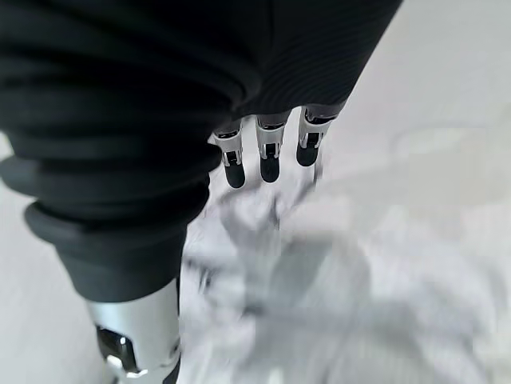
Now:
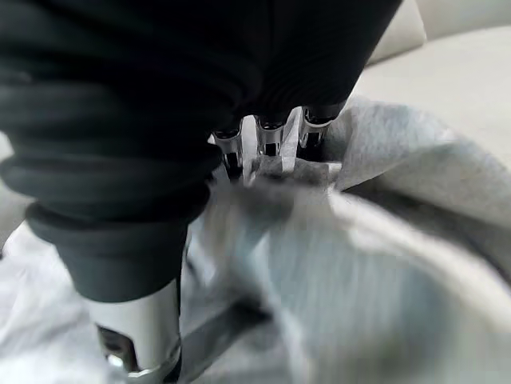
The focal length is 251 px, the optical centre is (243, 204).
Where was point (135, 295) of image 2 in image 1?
on the gripper
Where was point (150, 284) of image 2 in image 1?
on the gripper
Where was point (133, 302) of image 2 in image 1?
on the gripper
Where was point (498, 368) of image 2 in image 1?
[458, 369]
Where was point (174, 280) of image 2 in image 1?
on the gripper
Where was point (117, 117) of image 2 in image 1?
on the gripper
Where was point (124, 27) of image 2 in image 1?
on the gripper
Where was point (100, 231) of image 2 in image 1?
on the gripper
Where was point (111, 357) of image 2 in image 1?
on the gripper
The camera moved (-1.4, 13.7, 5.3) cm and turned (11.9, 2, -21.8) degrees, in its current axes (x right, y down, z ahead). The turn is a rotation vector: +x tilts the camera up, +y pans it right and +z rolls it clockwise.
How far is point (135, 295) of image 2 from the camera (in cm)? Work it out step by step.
Same point in image 1: it moves with the camera, so can't triangulate
Depth by eye ≈ 7.0 cm
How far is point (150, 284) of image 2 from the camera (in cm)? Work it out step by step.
Same point in image 1: it moves with the camera, so can't triangulate
Depth by eye ≈ 7.1 cm
